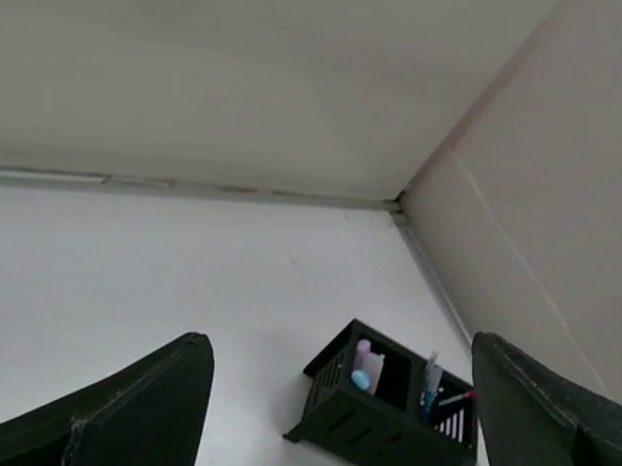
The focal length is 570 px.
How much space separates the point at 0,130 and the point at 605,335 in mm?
839

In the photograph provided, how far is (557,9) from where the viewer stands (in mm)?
861

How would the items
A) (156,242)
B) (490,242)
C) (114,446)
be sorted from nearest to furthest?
(114,446)
(156,242)
(490,242)

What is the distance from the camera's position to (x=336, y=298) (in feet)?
2.773

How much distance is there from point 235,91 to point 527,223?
505 mm

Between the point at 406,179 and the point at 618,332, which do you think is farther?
the point at 406,179

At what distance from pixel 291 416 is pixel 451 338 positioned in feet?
1.170

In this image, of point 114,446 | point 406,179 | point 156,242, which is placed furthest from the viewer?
point 406,179

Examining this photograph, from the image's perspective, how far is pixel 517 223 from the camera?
0.920 metres

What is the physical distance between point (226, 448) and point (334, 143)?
1.650ft

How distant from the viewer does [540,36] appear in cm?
89.1

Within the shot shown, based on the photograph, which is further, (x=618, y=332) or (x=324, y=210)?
(x=324, y=210)

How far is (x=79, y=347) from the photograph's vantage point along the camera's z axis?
609 mm

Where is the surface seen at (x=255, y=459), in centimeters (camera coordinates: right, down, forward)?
(-6.2, 25.3, 61.7)

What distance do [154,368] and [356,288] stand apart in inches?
30.60

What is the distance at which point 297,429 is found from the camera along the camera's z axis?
2.081 ft

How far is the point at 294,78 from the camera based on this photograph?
2.541ft

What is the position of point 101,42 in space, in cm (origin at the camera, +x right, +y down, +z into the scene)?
(-22.0, -20.0, 63.4)

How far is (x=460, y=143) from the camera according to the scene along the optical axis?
40.05 inches

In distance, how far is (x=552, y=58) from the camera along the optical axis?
875mm

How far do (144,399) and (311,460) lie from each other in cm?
59.5

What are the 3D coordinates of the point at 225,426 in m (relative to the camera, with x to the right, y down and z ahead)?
(-0.096, 0.218, 0.626)

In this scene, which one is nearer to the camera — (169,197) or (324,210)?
(169,197)
